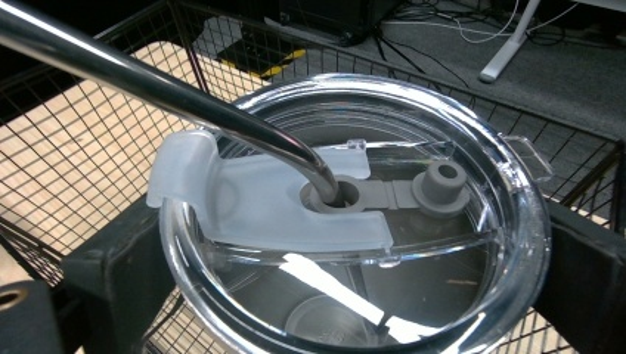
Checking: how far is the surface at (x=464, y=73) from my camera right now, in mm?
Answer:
1469 mm
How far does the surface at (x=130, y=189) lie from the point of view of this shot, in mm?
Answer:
349 mm
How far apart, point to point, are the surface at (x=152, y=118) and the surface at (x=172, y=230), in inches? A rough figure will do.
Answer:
16 in
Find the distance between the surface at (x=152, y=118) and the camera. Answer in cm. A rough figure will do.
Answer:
42 cm
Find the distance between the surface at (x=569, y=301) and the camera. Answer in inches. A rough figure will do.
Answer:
3 in
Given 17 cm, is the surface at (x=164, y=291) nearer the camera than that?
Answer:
yes
